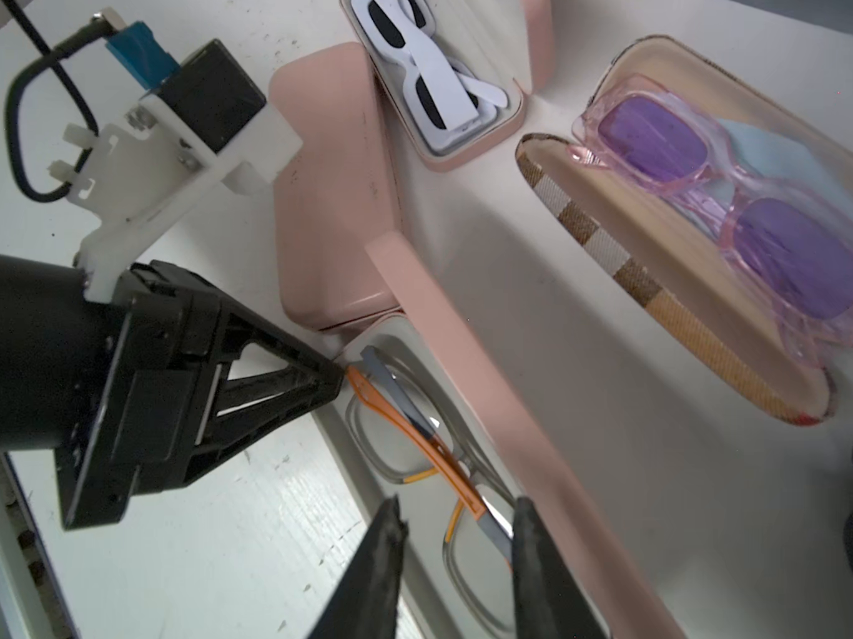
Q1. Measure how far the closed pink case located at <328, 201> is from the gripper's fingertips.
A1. about 17.7cm

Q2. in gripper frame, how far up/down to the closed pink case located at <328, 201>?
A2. up: 2.1cm

